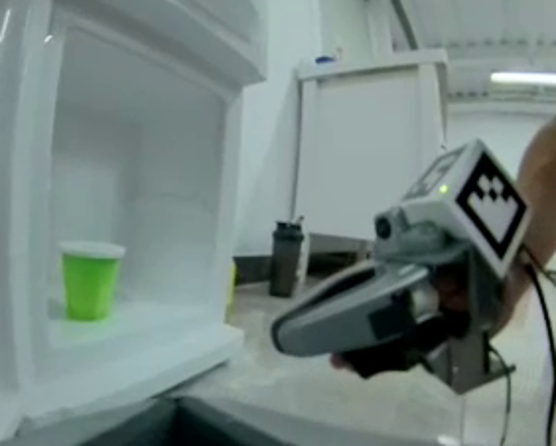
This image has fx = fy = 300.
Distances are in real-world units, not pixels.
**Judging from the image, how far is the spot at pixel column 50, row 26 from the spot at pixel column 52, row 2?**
Estimated: 2.1 cm.

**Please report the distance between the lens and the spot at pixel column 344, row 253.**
Roughly 163.4 cm.

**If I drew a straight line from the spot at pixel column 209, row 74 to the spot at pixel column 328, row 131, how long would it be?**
The distance is about 79.9 cm.

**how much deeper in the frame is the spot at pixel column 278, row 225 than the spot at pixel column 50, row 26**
By about 70.6 cm.

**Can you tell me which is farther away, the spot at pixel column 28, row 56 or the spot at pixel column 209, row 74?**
The spot at pixel column 209, row 74, it's more distant.

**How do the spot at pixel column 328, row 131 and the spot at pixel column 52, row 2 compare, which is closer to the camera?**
The spot at pixel column 52, row 2 is closer to the camera.

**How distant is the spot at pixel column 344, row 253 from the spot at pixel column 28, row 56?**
Best guess: 160.7 cm.

